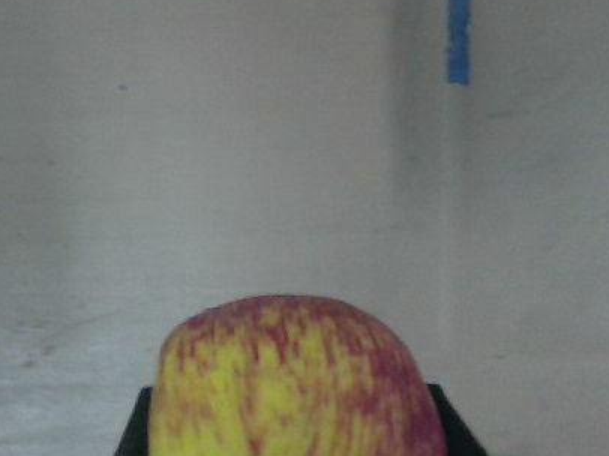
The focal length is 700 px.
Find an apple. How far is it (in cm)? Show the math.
Location: (296, 422)
Endpoints: (150, 413), (437, 413)
Size in pixels = 437 - 150 = 287 px
Actual size ≈ 5.4 cm
Depth = focal length * actual size / size in pixels = 700 * 5.4 / 287 = 13.2 cm
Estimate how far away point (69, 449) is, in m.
0.34
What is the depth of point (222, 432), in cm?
12.2
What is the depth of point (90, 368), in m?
0.33
